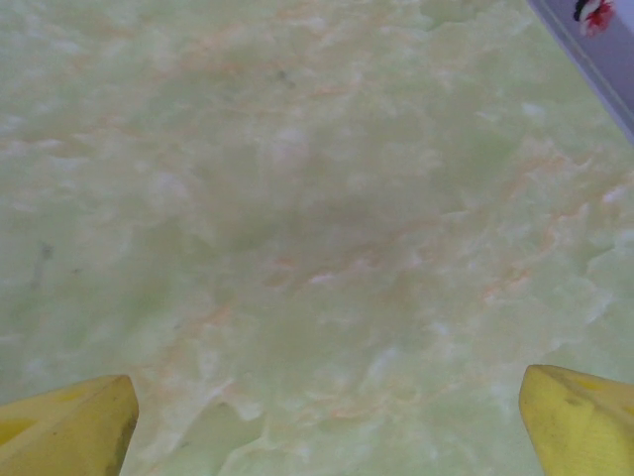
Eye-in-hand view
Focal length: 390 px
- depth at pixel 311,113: 25.2 centimeters
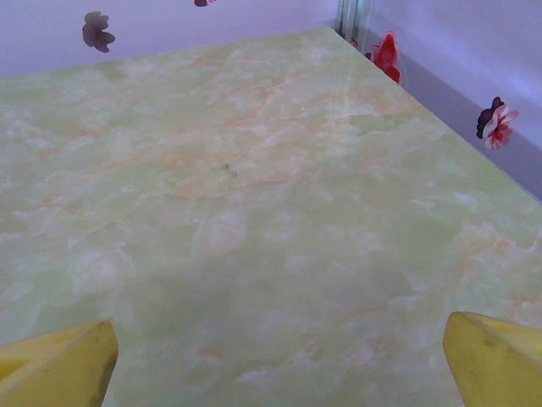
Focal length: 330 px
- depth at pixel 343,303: 17.2 centimeters
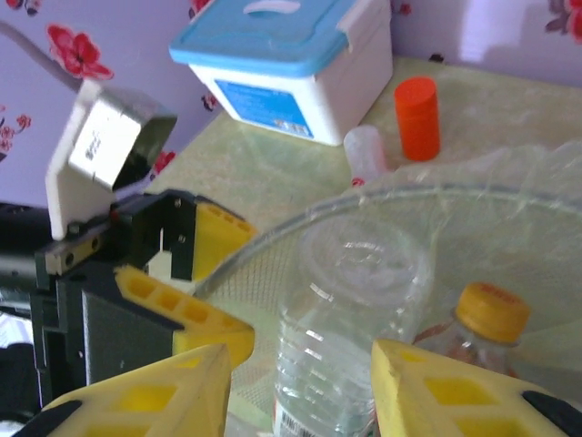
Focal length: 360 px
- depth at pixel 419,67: 61.1 centimeters
